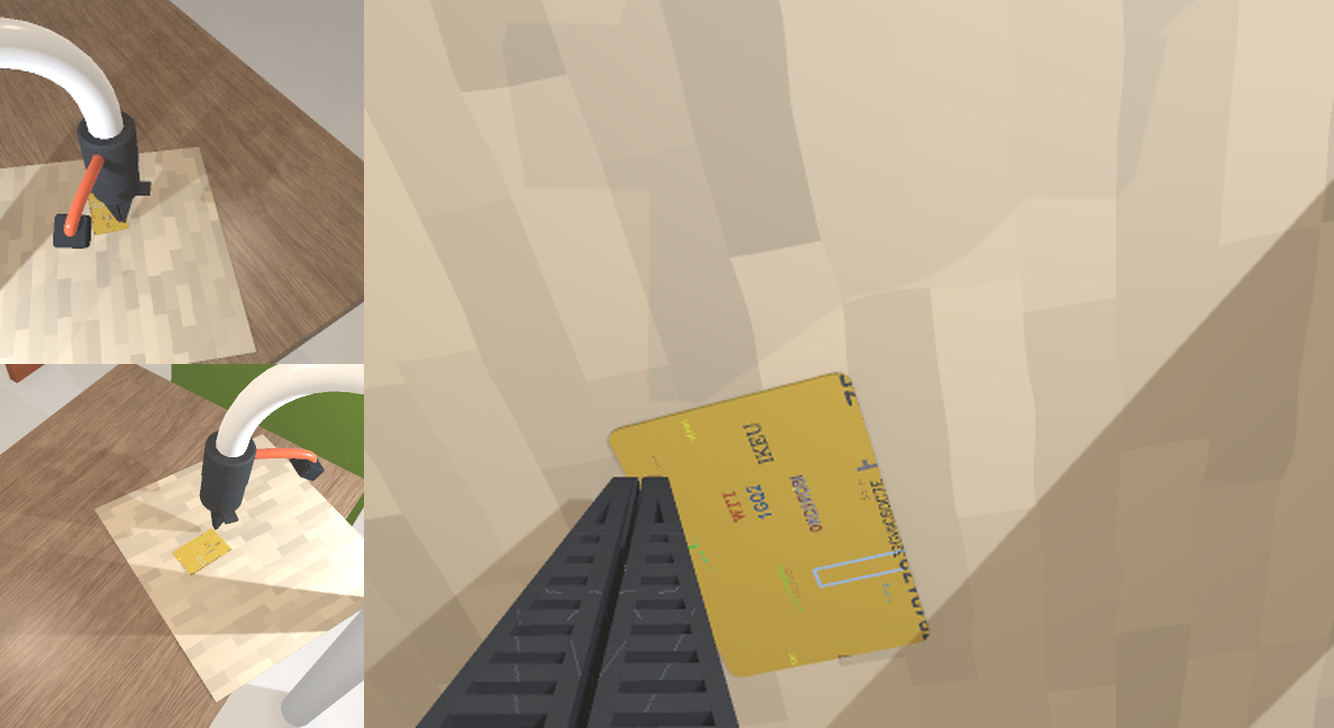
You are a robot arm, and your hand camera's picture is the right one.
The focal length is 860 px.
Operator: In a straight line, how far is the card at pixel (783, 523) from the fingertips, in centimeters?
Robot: Around 4.2 centimeters
